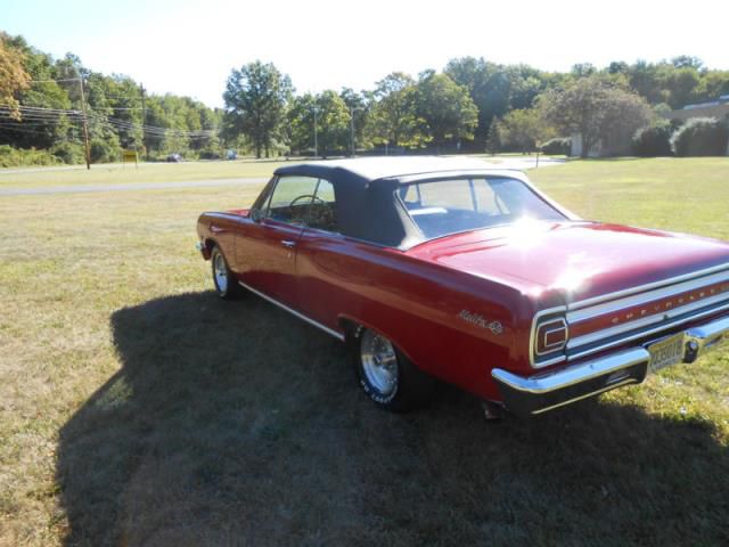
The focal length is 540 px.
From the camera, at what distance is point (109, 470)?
2875mm

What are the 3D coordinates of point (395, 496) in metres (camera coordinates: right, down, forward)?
(0.15, 1.08, 2.60)

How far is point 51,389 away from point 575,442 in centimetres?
353

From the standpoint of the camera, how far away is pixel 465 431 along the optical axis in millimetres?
3129

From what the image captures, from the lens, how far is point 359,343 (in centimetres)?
348

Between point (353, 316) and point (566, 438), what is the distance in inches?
55.4

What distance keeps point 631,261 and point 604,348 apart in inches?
20.6

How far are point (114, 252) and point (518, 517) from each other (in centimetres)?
794

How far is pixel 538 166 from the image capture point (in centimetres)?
3628

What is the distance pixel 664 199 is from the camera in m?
13.8

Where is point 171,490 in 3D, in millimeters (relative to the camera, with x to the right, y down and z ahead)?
(-959, 1078, 2676)

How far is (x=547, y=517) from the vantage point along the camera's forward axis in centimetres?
240

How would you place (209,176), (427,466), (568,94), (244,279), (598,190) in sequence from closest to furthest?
(427,466) → (244,279) → (598,190) → (209,176) → (568,94)

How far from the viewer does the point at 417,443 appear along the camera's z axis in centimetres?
303

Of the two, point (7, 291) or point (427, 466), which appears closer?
point (427, 466)

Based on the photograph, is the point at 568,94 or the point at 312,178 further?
the point at 568,94

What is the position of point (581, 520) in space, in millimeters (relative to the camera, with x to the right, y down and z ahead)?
(956, 1087, 2373)

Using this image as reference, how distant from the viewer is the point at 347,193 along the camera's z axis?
357cm

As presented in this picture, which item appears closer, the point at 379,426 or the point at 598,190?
the point at 379,426

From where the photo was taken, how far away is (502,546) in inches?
88.7

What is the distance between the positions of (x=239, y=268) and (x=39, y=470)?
258 centimetres

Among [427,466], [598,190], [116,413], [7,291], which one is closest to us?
[427,466]

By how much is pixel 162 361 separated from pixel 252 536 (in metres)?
2.26
